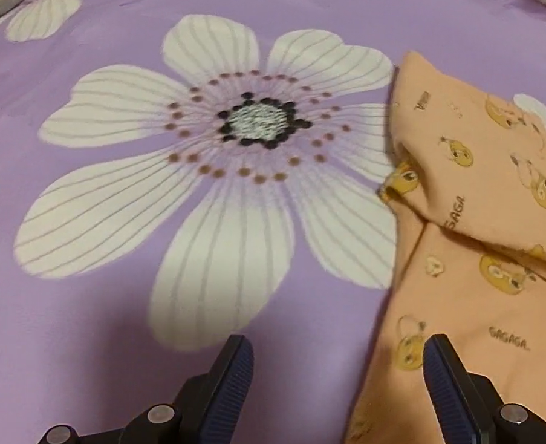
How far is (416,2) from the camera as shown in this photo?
33.2 cm

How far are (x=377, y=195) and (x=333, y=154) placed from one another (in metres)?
0.034

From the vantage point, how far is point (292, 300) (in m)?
0.159

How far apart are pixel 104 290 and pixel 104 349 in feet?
0.083

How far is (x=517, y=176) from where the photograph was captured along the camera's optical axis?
215 millimetres

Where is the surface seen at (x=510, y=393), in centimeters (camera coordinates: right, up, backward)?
(11.6, -8.6, -14.4)

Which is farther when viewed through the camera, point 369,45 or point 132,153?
point 369,45

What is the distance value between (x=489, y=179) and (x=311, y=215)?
0.119 m

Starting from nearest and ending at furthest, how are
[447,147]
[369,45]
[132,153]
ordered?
[132,153] → [447,147] → [369,45]

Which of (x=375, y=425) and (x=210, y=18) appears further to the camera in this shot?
(x=210, y=18)

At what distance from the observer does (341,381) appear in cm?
14.3

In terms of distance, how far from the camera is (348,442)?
0.124 metres

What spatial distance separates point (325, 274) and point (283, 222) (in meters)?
0.032

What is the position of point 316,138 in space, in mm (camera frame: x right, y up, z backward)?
(24, 48, -211)

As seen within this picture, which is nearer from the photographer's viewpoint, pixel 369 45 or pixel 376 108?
pixel 376 108

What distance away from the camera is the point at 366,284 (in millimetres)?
170

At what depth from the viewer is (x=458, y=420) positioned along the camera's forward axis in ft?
0.234

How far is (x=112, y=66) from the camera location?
21.6 cm

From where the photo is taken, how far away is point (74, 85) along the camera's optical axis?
0.667ft

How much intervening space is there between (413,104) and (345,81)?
52 millimetres

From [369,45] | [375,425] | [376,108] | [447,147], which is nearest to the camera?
[375,425]

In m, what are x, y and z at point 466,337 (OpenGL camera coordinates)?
(0.093, -0.056, -0.158)
